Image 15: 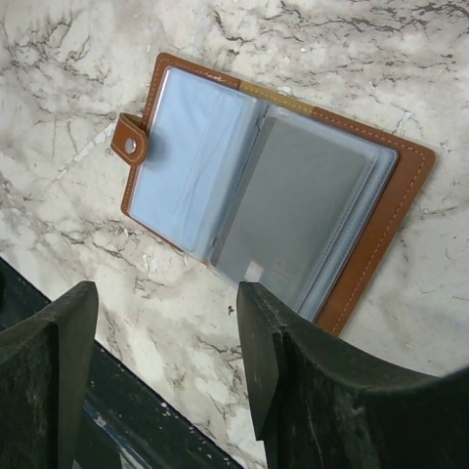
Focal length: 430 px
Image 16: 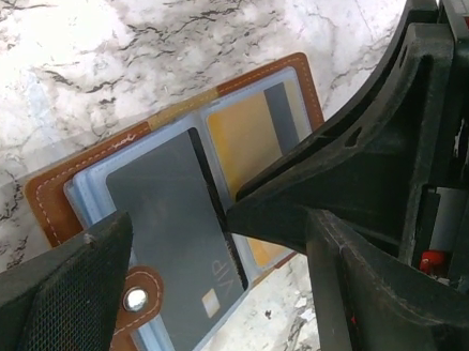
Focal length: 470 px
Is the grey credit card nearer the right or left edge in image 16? left
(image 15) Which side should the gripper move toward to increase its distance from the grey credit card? left
